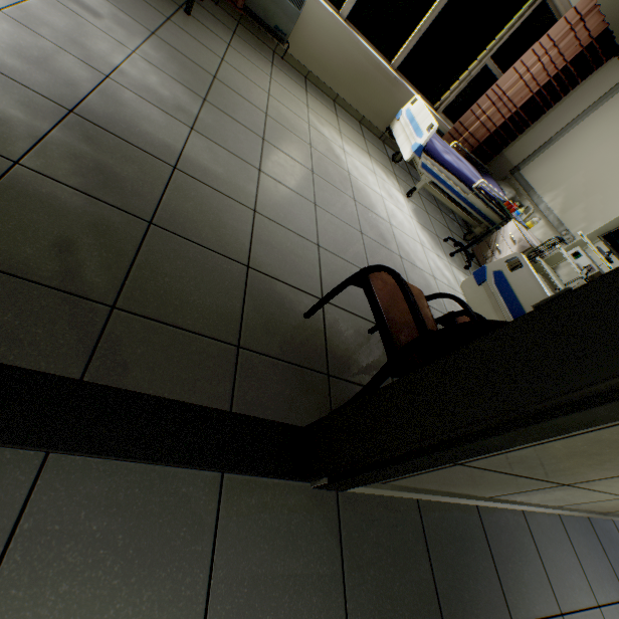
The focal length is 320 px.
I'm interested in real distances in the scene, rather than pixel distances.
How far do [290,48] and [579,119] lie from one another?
4.02m

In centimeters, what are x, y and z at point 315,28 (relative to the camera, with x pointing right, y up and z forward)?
(7, 351, 404)

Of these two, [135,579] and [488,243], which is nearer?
[135,579]

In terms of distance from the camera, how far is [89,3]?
2174 millimetres

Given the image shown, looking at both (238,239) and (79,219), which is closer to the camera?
(79,219)

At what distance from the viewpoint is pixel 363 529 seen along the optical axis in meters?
1.29

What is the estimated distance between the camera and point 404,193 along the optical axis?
14.1 feet

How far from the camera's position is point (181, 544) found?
919 mm

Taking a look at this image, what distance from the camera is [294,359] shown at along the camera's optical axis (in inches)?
61.5

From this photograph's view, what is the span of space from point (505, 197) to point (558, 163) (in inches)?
35.7

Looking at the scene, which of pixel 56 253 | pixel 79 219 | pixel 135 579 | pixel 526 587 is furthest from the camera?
pixel 526 587

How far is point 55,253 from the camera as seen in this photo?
3.76 ft

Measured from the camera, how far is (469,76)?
459cm

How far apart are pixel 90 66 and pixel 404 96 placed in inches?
166

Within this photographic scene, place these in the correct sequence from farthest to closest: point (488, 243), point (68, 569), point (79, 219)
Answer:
point (488, 243), point (79, 219), point (68, 569)

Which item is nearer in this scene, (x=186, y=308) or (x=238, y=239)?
(x=186, y=308)

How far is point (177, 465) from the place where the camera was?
1.01 metres

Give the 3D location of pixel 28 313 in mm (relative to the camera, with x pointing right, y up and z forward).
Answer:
(-882, -11, 997)

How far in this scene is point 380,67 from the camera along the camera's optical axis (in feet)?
14.4

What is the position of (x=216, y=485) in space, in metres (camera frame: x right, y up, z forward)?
(-0.31, -0.58, 1.05)

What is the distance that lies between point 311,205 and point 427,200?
3.02m

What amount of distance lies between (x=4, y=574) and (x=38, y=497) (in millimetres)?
149

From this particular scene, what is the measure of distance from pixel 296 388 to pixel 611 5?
6.08 metres
